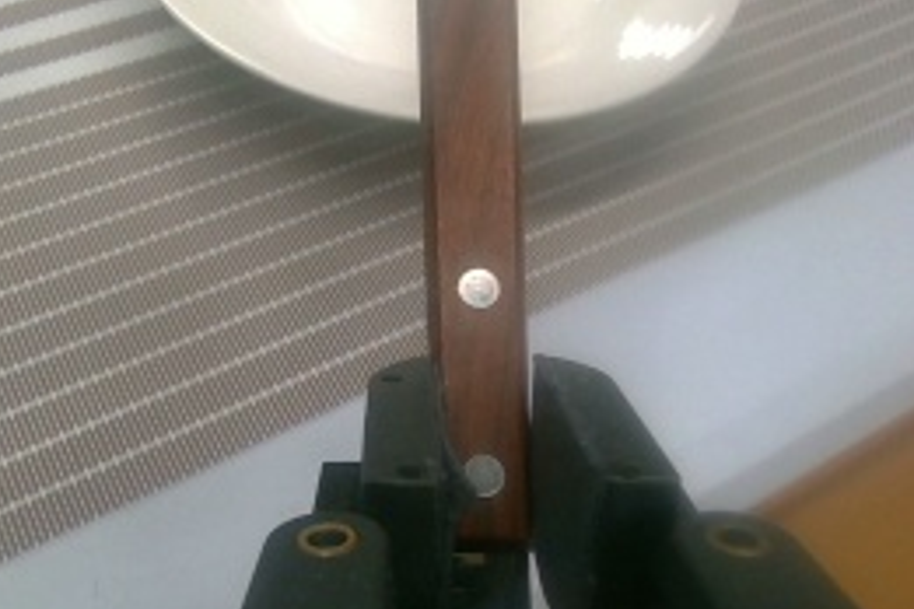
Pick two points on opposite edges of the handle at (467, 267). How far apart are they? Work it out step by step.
True size: about 1.3 cm
Opposite edges: (430, 269), (524, 266)
Size in the image = sqrt((524 - 430)^2 + (269 - 266)^2) = 94 px
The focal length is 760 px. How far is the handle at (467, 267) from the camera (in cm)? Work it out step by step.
Depth = focal length * true size / size in the image = 760 * 1.3 / 94 = 10.5 cm
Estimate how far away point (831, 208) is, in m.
0.257
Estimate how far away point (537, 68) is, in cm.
25.2
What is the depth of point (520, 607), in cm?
9.6
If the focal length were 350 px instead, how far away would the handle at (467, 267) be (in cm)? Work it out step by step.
Depth = focal length * true size / size in the image = 350 * 1.3 / 94 = 4.8 cm
